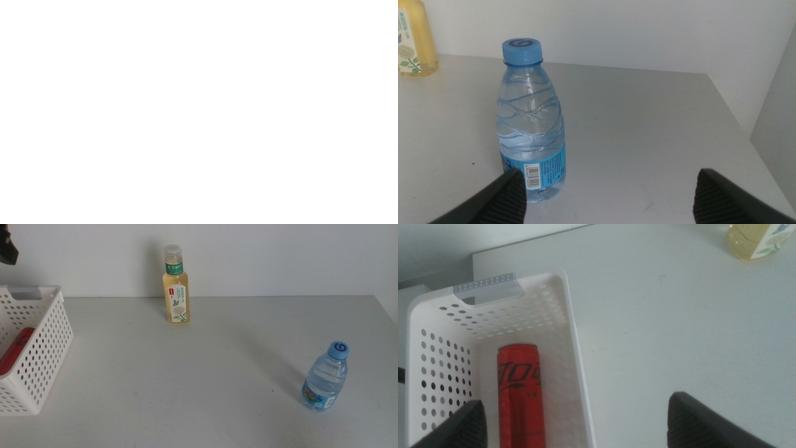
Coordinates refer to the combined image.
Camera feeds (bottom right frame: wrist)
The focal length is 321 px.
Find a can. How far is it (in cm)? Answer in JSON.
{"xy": [520, 400], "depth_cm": 39.0}
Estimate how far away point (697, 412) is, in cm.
9.8
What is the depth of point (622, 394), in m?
0.425
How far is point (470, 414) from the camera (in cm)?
10.2
